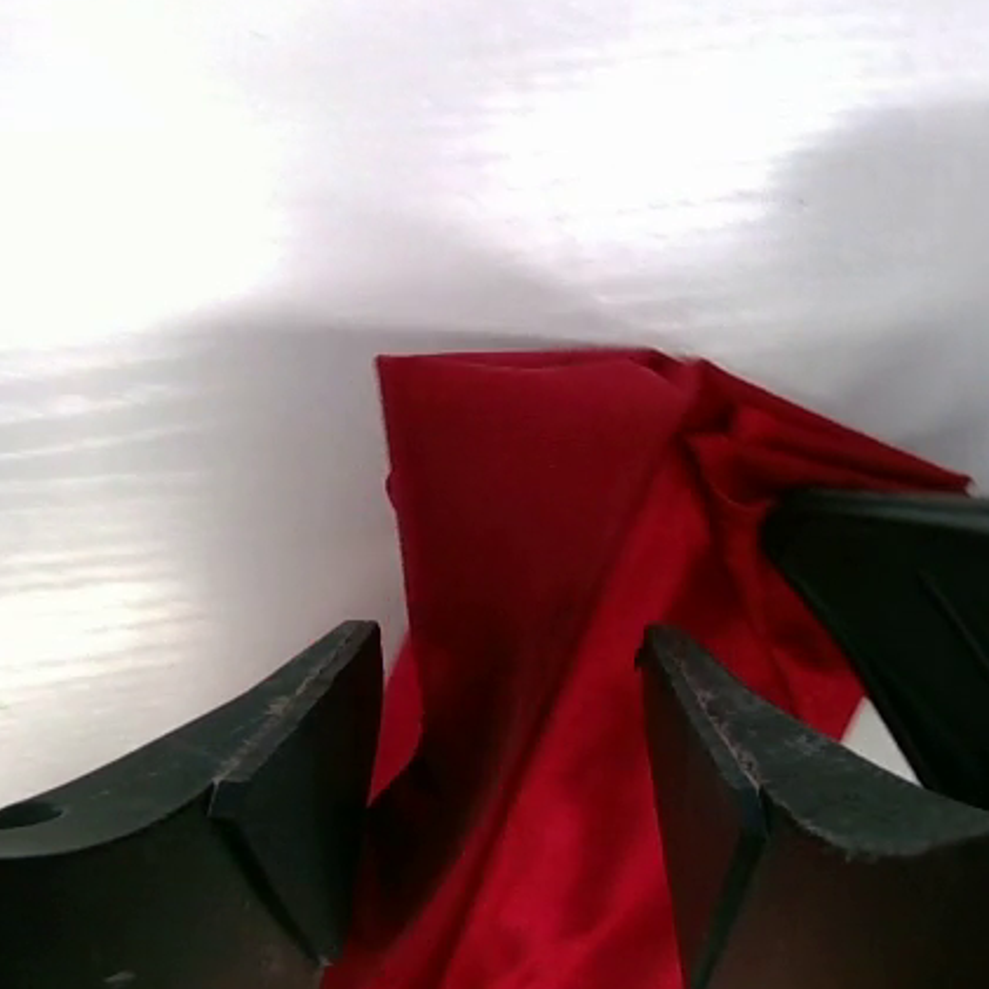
What's the z-distance of the red napkin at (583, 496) from the camera? Roughly is fine. Reply in plain English. Maybe 19 centimetres.
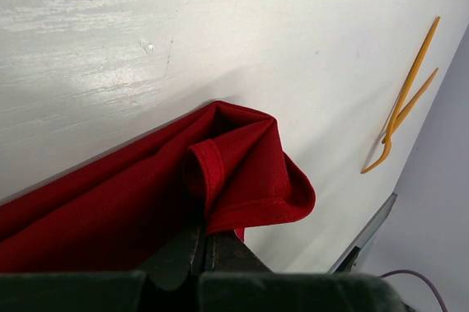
What's the z-distance of the red napkin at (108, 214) from the camera? Roughly is fine. Reply in plain English. Maybe 10 centimetres.
